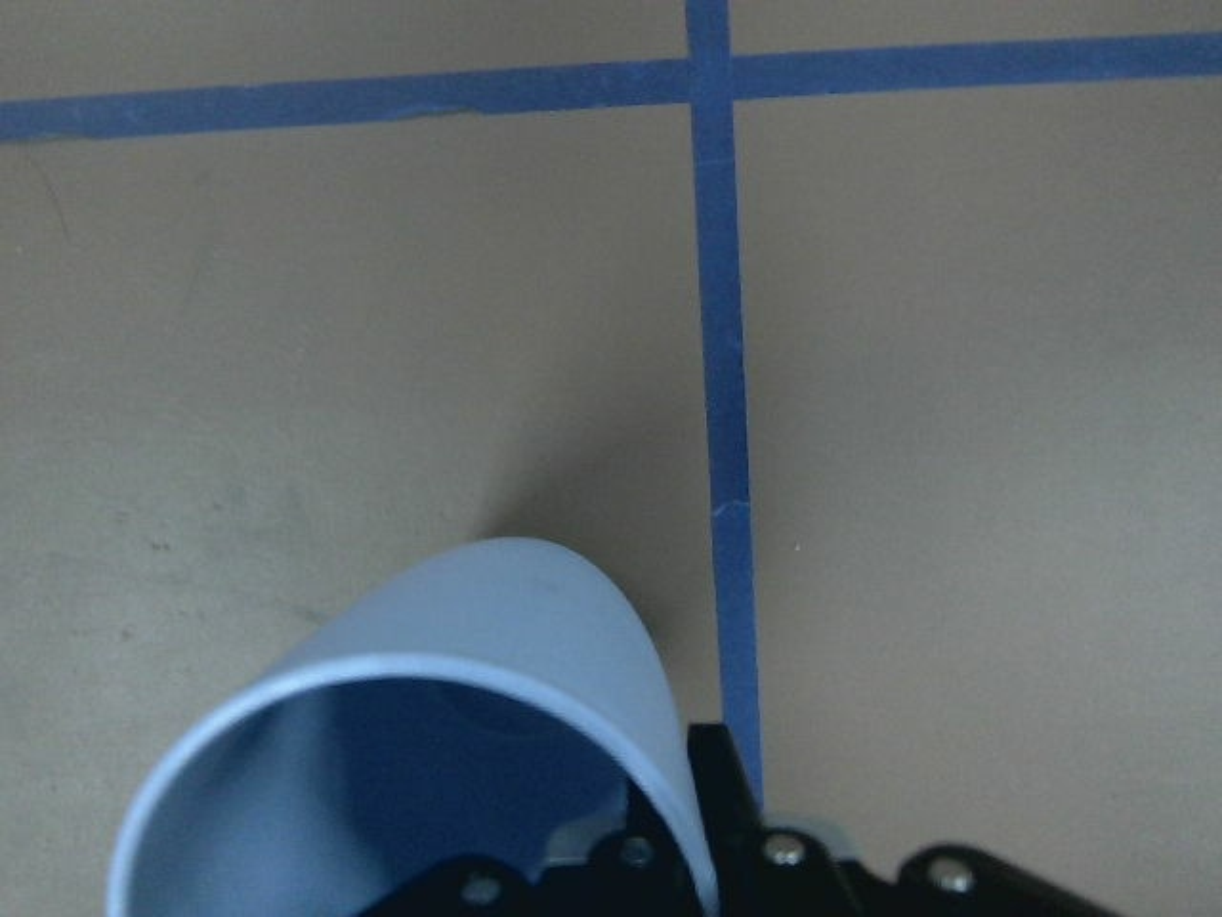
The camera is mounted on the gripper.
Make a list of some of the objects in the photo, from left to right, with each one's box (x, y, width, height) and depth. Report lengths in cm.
- blue tape: [0, 59, 687, 82], 20.3 cm
- blue tape: [687, 0, 77, 800], 20.5 cm
- blue tape: [733, 32, 489, 67], 20.3 cm

